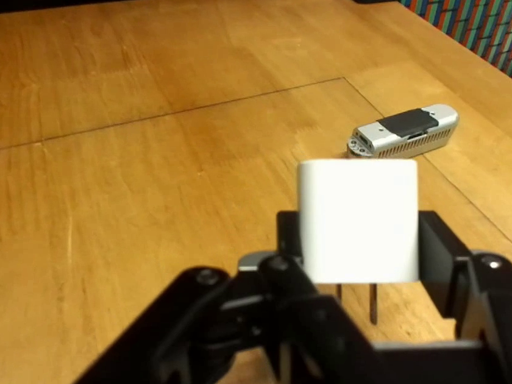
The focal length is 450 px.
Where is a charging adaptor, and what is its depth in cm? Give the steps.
Pixel: (358, 221)
Endpoints: (299, 241), (417, 241)
Apparent span = 417 − 299 = 118 px
Actual span ≈ 4.0 cm
Distance from the camera = focal length × actual span ÷ apparent span = 450 × 4.0 ÷ 118 = 15.3 cm
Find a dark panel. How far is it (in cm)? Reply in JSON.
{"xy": [406, 130], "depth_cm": 29.9}
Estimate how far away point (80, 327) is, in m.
0.21
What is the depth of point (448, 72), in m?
0.41
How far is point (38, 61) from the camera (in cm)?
39.0
